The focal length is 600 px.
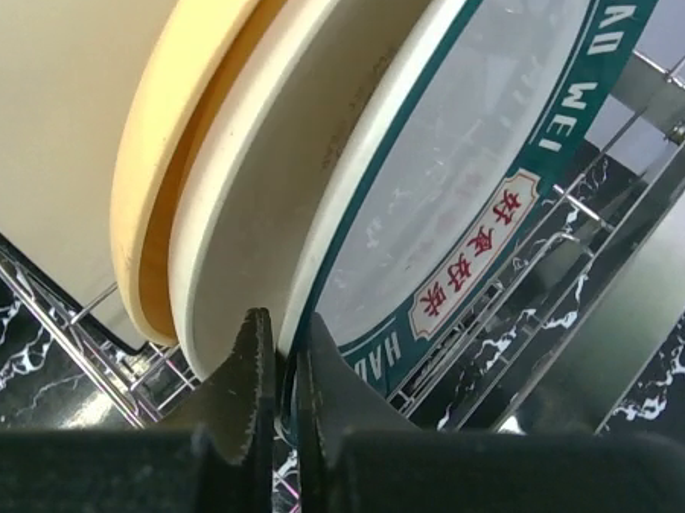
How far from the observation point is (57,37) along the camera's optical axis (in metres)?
0.136

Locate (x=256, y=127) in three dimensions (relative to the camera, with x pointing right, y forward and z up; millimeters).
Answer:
(-15, 100, 22)

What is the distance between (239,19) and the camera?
9.4cm

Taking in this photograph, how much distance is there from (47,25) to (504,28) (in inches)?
4.93

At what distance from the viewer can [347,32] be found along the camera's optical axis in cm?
10.3

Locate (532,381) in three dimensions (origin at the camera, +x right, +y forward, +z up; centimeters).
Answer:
(5.1, 16.6, -3.4)

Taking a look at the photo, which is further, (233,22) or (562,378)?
(562,378)

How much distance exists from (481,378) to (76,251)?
0.470 m

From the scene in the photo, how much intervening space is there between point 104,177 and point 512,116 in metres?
0.147

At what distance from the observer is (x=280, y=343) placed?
0.117 m

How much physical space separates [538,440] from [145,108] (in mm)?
96

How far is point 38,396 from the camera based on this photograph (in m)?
0.541

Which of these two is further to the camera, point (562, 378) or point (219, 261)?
point (562, 378)

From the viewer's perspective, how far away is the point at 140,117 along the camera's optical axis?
0.361 feet

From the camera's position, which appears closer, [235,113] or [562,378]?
[235,113]

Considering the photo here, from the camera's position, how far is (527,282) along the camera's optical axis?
2.024ft

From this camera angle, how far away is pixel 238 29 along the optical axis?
9.5 cm

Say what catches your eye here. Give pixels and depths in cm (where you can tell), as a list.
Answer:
- cream plate [303, 133]
- teal-rimmed white plate [486, 163]: 23.5 cm
